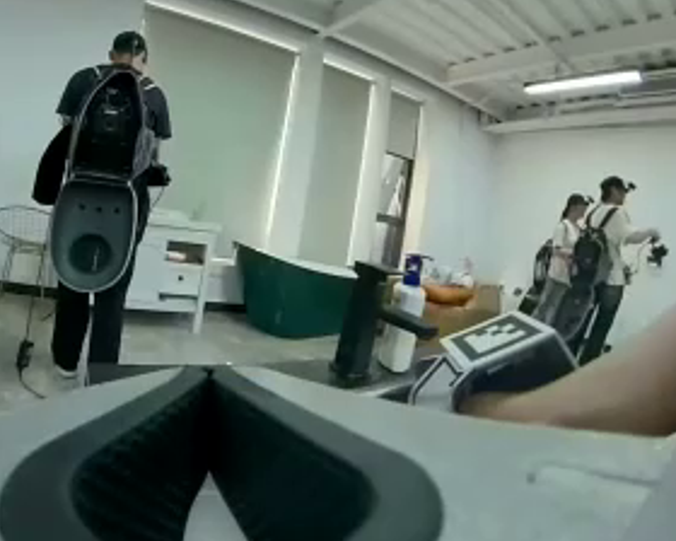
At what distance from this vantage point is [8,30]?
148.8 cm

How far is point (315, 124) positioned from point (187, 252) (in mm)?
1870

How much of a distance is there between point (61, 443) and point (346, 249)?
3.98 m

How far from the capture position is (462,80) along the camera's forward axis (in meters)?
3.92

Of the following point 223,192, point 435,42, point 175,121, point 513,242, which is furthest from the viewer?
point 513,242

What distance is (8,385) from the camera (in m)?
1.20

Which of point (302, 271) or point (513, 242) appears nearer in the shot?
point (302, 271)

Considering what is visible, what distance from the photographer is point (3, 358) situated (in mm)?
1347

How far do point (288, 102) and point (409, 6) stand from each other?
1.43 metres

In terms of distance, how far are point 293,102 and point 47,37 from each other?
229.5cm

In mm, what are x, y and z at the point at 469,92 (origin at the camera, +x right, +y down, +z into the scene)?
(1751, -2102, 4358)

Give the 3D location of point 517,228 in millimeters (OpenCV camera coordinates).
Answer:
(2437, -488, 5037)

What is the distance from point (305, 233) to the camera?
143.39 inches

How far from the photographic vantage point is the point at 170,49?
2403 millimetres

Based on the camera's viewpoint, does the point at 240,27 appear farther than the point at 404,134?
No

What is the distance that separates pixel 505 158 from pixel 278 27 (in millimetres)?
3633

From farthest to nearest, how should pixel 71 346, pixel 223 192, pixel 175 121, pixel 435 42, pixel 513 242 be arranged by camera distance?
1. pixel 513 242
2. pixel 435 42
3. pixel 223 192
4. pixel 175 121
5. pixel 71 346

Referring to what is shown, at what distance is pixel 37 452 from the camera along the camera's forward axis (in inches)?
2.58

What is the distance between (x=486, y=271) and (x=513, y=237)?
0.60m

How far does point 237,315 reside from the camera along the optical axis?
3087 mm

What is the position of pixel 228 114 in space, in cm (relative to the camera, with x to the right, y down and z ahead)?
(-91.0, -135.9, 288.9)

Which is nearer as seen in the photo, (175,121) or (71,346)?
(71,346)

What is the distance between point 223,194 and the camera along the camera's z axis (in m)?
3.02
